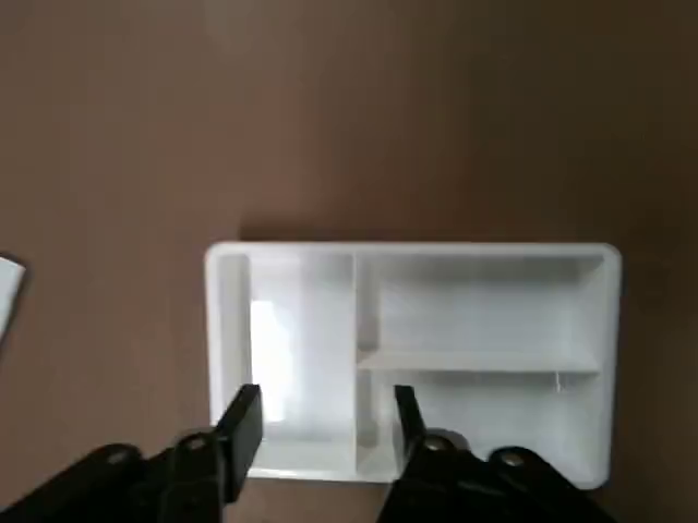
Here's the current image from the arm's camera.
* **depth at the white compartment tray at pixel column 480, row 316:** 0.265 m
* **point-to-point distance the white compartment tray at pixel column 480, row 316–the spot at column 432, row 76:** 0.151 m
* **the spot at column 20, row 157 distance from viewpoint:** 0.282 m
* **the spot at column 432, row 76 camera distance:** 0.258 m
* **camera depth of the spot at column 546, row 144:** 0.257 m
